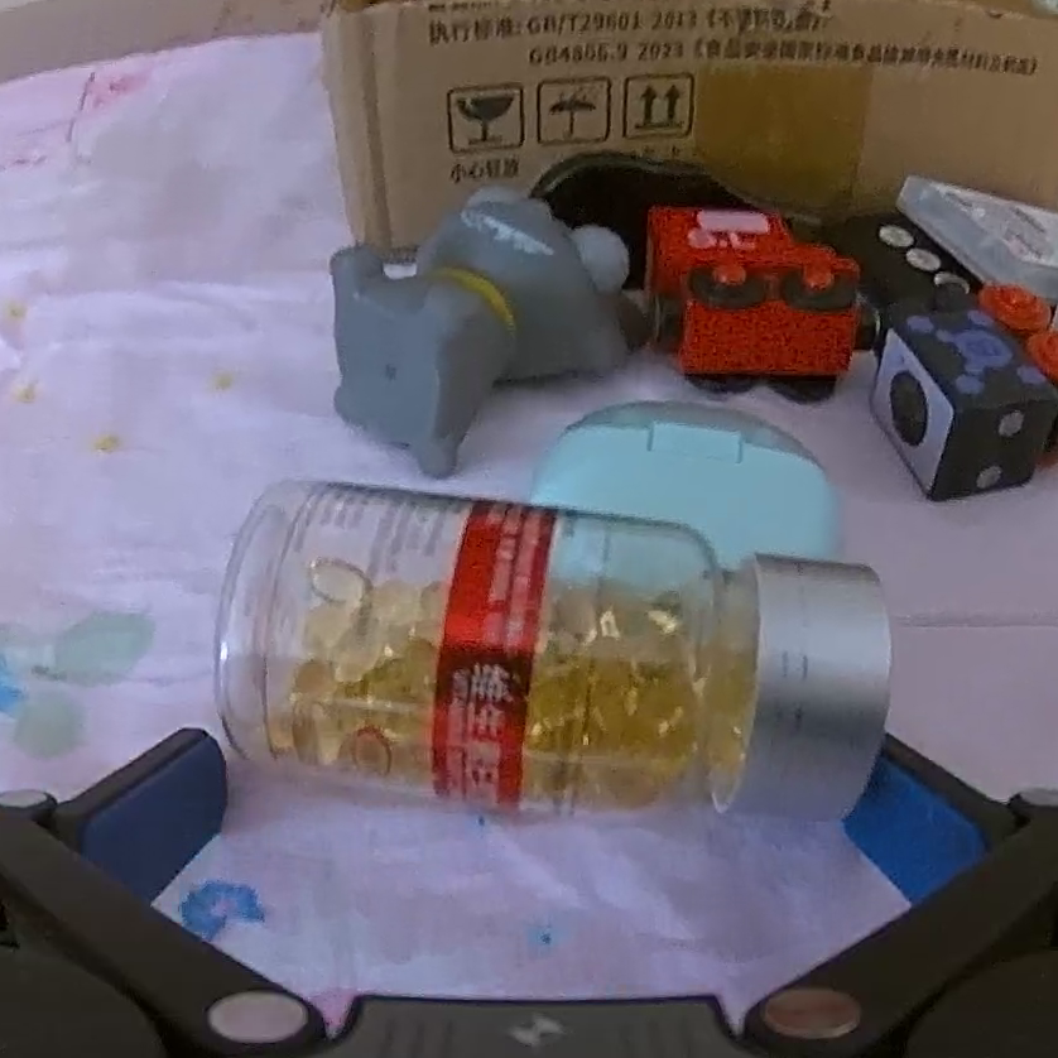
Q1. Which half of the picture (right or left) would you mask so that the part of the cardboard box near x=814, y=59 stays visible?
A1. Left

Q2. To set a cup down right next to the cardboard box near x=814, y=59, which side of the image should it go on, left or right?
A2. Right

